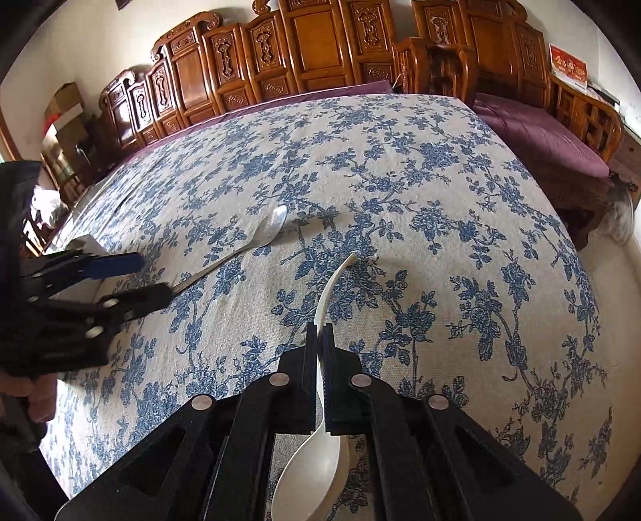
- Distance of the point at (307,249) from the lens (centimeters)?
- 19.5cm
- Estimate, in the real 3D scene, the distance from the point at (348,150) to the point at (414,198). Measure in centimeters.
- 12.2cm
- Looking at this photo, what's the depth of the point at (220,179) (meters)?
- 0.305m
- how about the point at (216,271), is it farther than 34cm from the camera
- no
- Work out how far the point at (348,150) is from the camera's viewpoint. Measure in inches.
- 11.0in
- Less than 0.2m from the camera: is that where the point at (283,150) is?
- no
